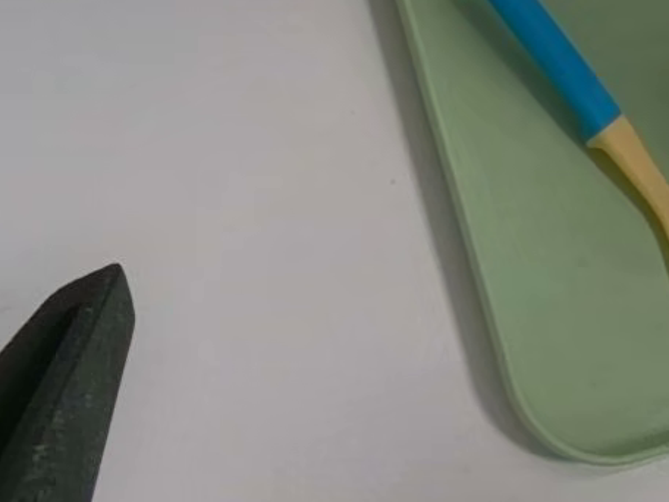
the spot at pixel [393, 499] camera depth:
29.9 centimetres
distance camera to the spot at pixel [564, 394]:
31.6 centimetres
